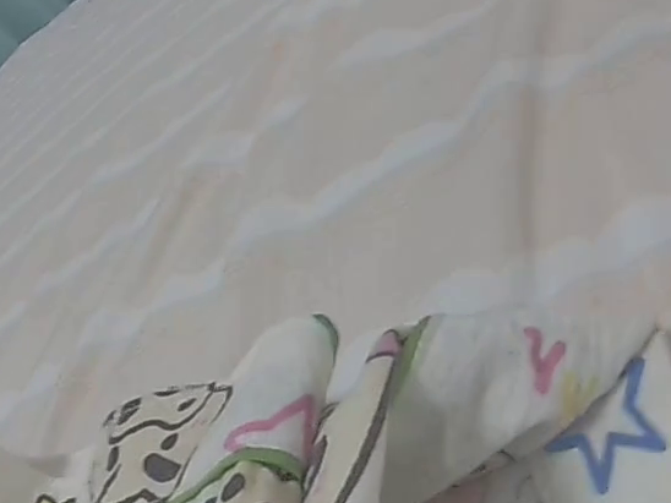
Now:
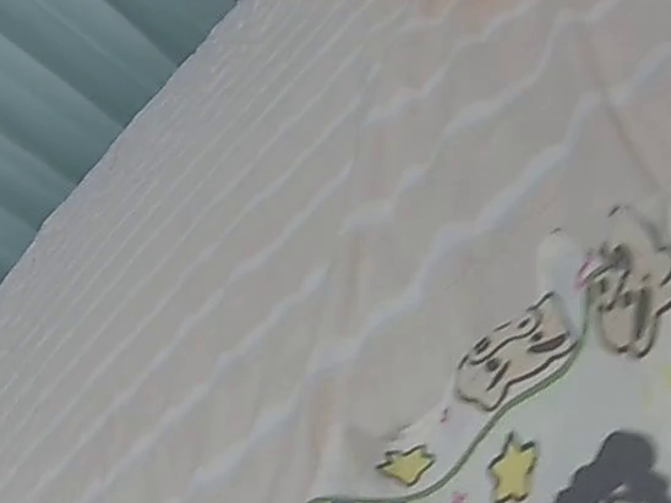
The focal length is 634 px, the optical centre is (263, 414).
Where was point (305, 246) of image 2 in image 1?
[159, 166]
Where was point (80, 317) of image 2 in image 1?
out of view
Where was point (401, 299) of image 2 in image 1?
[193, 281]
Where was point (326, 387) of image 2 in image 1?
[90, 366]
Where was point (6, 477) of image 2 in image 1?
out of view
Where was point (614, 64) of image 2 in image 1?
[571, 23]
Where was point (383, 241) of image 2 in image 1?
[216, 192]
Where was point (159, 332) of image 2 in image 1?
[22, 221]
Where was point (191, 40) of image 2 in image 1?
out of view
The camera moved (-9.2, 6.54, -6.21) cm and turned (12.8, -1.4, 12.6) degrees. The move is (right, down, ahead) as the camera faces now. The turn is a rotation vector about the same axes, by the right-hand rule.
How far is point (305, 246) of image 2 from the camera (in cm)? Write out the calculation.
In image 1: (159, 166)
Lens distortion: too large to triangulate
Depth: about 40.0 cm
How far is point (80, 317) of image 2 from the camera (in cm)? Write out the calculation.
In image 1: out of view, so can't triangulate
Depth: about 71.8 cm
